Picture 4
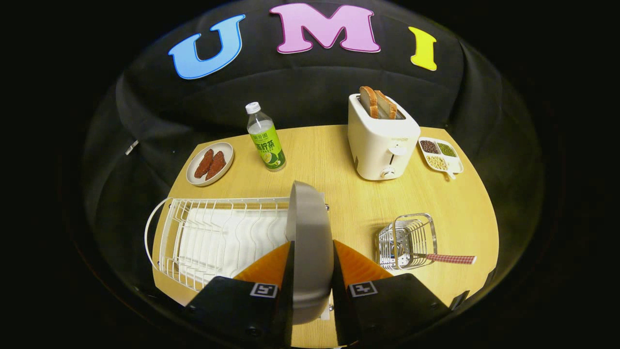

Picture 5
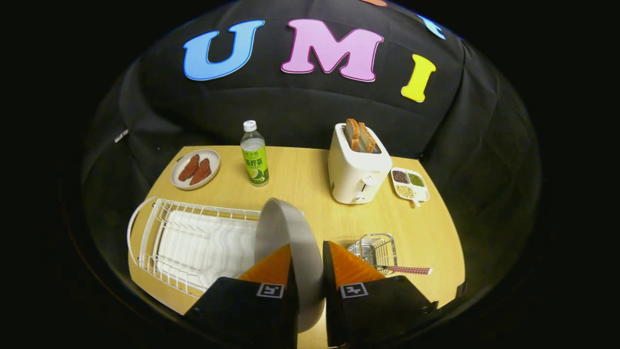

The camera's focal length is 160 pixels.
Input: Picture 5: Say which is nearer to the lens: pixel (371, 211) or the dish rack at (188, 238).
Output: The dish rack at (188, 238) is closest.
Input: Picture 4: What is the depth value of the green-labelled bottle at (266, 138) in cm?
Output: Its depth is about 31.6 cm.
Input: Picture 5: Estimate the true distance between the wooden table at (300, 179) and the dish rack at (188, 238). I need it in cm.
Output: Around 37.0 cm.
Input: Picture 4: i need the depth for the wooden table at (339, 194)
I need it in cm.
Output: Estimated at 35.0 cm.
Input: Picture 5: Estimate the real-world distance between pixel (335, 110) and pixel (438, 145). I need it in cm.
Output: Somewhere around 67.9 cm.
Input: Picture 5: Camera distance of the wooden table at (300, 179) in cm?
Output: I'd estimate 47.1 cm.
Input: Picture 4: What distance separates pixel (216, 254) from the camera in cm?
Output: I'd say 26.5 cm.
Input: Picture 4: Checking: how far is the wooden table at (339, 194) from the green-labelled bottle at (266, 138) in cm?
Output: Somewhere around 21.3 cm.
